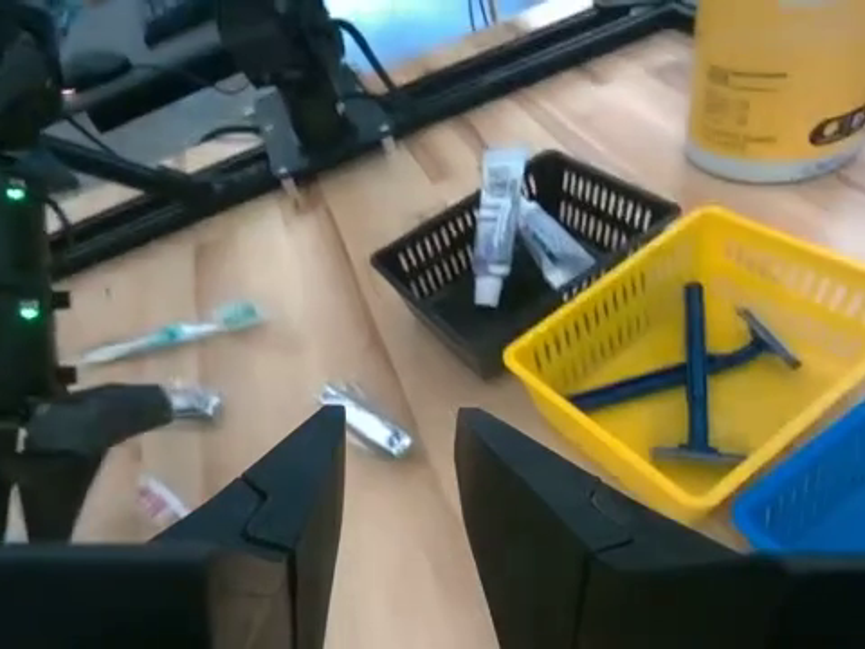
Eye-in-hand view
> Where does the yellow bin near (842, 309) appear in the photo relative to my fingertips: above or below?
above
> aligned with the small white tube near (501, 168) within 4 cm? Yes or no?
no
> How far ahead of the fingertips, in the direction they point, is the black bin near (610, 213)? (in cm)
~28.6 cm
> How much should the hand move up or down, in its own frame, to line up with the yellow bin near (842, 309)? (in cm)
3.4 cm down
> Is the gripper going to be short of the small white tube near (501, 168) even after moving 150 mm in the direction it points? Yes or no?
yes
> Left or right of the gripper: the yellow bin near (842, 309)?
right
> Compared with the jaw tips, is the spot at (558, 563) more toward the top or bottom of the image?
bottom
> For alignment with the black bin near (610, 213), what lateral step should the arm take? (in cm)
15.4 cm to the right
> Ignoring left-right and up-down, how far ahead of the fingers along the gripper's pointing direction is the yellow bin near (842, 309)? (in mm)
~171 mm
